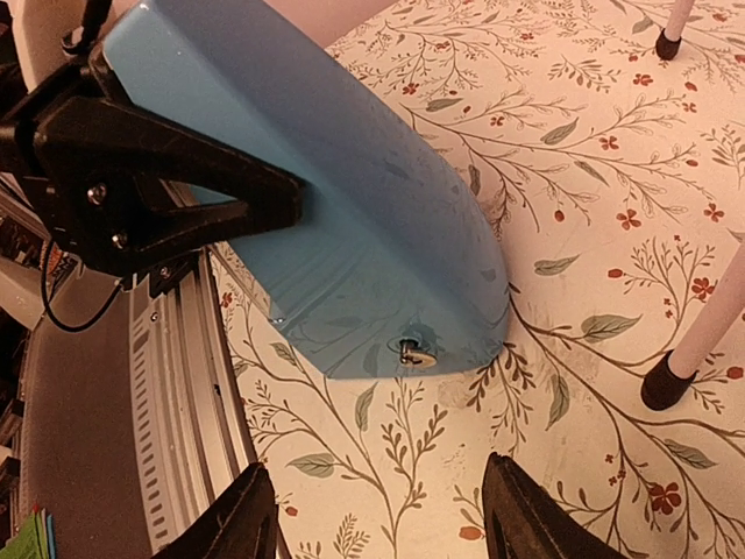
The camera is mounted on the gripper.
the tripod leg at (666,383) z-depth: 0.13 m
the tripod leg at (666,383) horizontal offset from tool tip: 0.12 m right
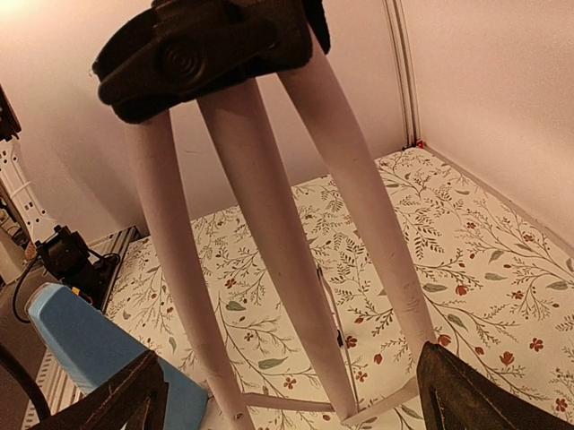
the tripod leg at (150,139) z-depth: 0.07 m
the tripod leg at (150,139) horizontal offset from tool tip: 0.04 m left
